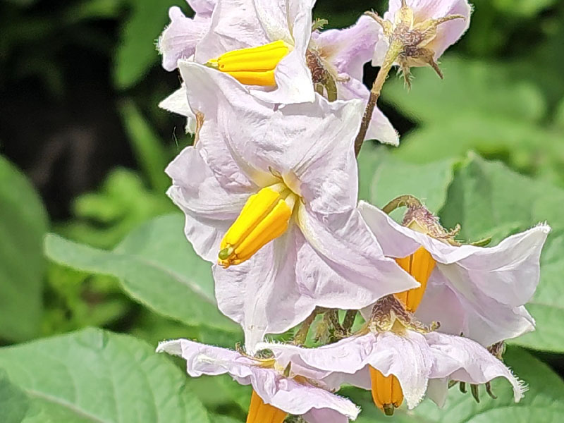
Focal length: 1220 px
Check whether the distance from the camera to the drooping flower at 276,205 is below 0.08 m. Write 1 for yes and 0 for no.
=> 0
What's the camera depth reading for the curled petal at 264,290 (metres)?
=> 0.141 m.
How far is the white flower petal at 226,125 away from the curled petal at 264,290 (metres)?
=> Roughly 0.020 m in a straight line.
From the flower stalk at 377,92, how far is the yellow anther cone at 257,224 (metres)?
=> 0.023 m or so.
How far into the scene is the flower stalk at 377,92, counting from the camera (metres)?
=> It's roughly 0.144 m from the lens.
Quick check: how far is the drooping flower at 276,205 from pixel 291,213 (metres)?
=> Best guess: 0.003 m.
